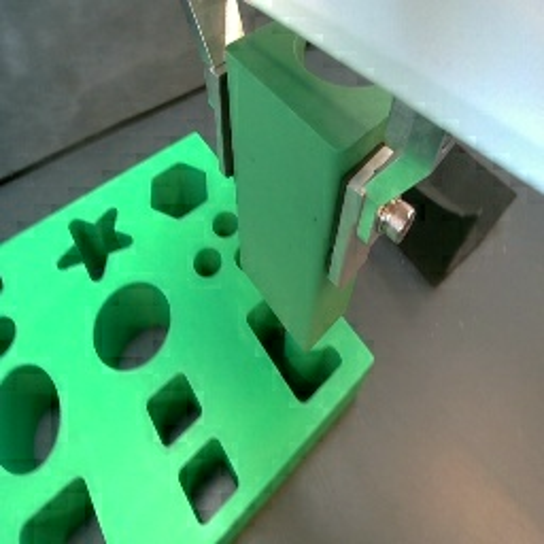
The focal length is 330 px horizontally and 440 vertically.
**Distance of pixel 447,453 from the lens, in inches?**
It's roughly 9.7 in from the lens.

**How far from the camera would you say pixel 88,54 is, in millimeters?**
Maybe 375 mm.

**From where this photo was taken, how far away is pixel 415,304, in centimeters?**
It's 30.3 cm away.

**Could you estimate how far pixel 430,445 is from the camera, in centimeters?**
The camera is 24.8 cm from pixel 430,445.

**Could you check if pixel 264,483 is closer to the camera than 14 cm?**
nope

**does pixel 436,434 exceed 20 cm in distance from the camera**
yep

